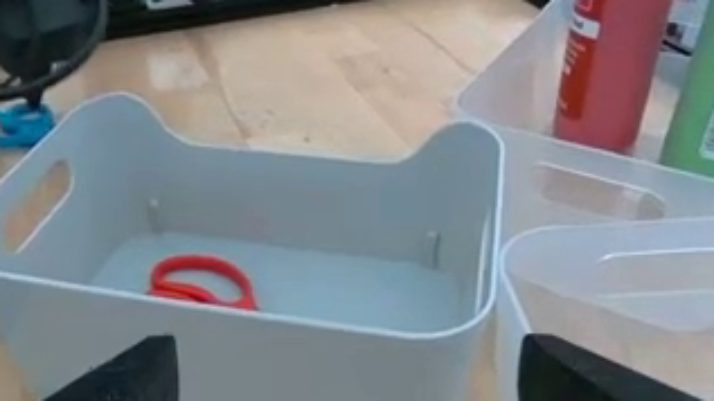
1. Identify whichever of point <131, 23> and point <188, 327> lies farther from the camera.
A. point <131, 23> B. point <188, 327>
A
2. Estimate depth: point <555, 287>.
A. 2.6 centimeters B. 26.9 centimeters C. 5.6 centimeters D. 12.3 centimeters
B
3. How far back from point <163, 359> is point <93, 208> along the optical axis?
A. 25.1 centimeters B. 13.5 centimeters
A
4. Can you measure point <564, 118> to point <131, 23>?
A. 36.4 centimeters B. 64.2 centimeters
A
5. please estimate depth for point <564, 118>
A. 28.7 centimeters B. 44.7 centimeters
B
